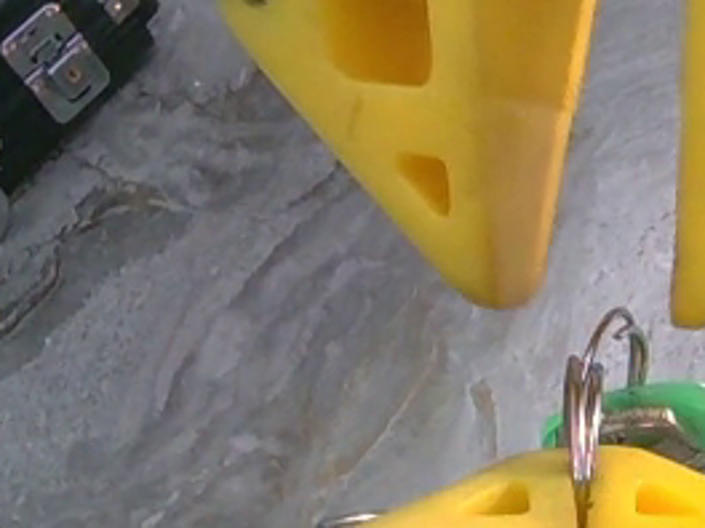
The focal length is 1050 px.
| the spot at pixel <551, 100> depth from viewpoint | 0.107 m. |
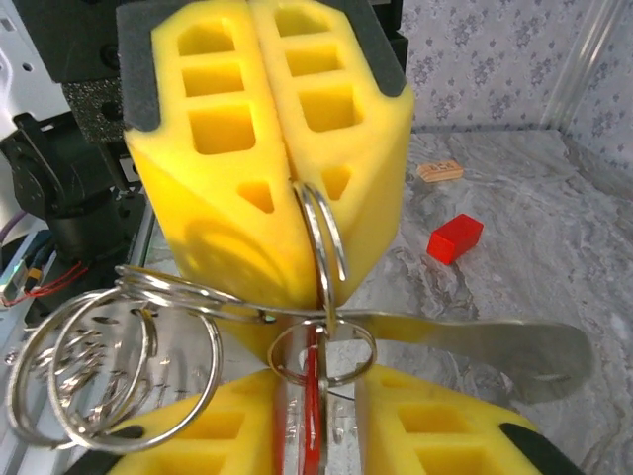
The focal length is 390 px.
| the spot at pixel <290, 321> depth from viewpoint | 0.064 m. |
